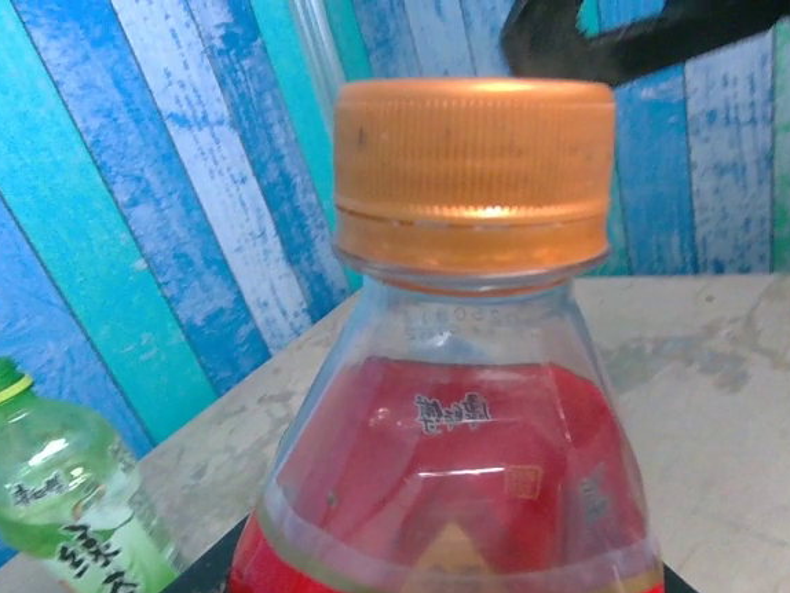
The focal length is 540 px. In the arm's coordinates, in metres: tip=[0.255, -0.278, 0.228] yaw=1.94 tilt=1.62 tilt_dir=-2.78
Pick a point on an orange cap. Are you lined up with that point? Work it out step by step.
Orange cap: at (471, 175)
Spot straight below the gripper: below the picture
Error right in the picture ≈ 0.020 m
Error up in the picture ≈ -0.026 m (measured parallel to the ground, though from here the point appears above the landing spot)
Picture right, in the arm's axes = (cos(yaw), sin(yaw)) = (cos(1.94), sin(1.94)) = (-0.361, 0.933)
Picture up, in the arm's axes = (-sin(yaw), cos(yaw)) = (-0.933, -0.361)
Move = error right * picture right + error up * picture up = 0.020 * (-0.361, 0.933) + (-0.026) * (-0.933, -0.361) = (0.017, 0.028) m
Target = tip + move = (0.255, -0.278) + (0.017, 0.028) = (0.272, -0.250) m
Distance to move = sqrt(0.017^2 + 0.028^2) = 0.033 m
Lined up (within 0.02 m)? 0.033 >= 0.02, so no
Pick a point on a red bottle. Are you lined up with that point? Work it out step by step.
Red bottle: at (450, 512)
Spot straight below the gripper: below the picture
Error right in the picture ≈ 0.010 m
Error up in the picture ≈ -0.032 m (measured parallel to the ground, though from here the point appears above the landing spot)
Picture right, in the arm's axes = (cos(yaw), sin(yaw)) = (cos(1.94), sin(1.94)) = (-0.361, 0.933)
Picture up, in the arm's axes = (-sin(yaw), cos(yaw)) = (-0.933, -0.361)
Move = error right * picture right + error up * picture up = 0.010 * (-0.361, 0.933) + (-0.032) * (-0.933, -0.361) = (0.026, 0.021) m
Target = tip + move = (0.255, -0.278) + (0.026, 0.021) = (0.281, -0.257) m
Distance to move = sqrt(0.026^2 + 0.021^2) = 0.033 m
Lined up (within 0.02 m)? 0.033 >= 0.02, so no
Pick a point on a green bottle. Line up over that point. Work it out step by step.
Green bottle: at (65, 498)
Spot straight below the gripper: below the picture
Error right in the picture ≈ -0.196 m
Error up in the picture ≈ 0.124 m
Picture right, in the arm's axes = (cos(yaw), sin(yaw)) = (cos(1.94), sin(1.94)) = (-0.361, 0.933)
Picture up, in the arm's axes = (-sin(yaw), cos(yaw)) = (-0.933, -0.361)
Move = error right * picture right + error up * picture up = -0.196 * (-0.361, 0.933) + 0.124 * (-0.933, -0.361) = (-0.045, -0.228) m
Target = tip + move = (0.255, -0.278) + (-0.045, -0.228) = (0.210, -0.506) m
Distance to move = sqrt((-0.045)^2 + (-0.228)^2) = 0.232 m
Lined up before moving (within 0.02 m)? 0.232 >= 0.02, so no
